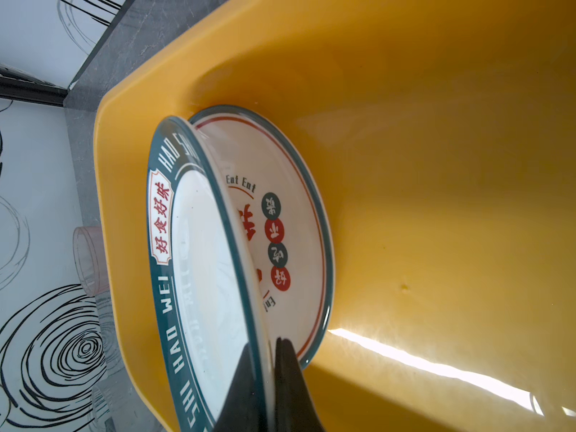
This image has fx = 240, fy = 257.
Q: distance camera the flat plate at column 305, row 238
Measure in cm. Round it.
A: roughly 16 centimeters
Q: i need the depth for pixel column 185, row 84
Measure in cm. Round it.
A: roughly 15 centimeters
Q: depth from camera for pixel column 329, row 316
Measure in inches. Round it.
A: roughly 6 inches
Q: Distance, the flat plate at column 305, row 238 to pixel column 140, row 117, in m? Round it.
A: roughly 0.16 meters
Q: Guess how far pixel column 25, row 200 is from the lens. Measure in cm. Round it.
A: roughly 46 centimeters
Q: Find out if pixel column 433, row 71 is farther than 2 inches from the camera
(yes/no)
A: yes
